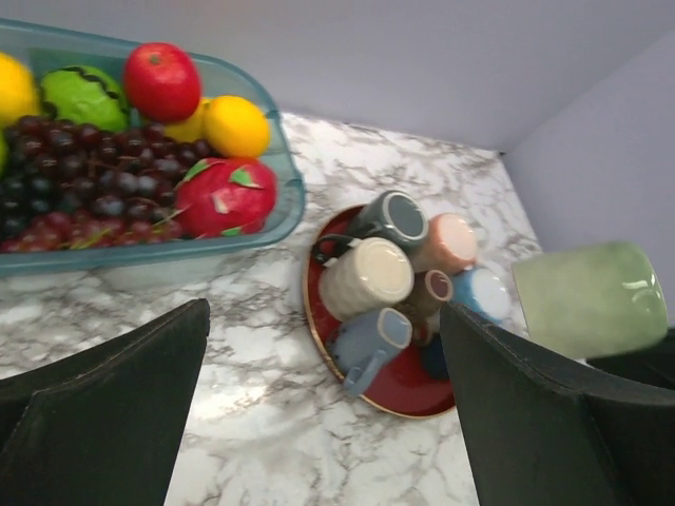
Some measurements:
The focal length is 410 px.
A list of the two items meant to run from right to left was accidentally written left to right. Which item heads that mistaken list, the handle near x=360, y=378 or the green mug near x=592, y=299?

the handle

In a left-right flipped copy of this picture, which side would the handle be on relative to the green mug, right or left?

right

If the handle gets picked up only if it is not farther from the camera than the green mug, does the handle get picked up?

no

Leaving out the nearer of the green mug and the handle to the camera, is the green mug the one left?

no

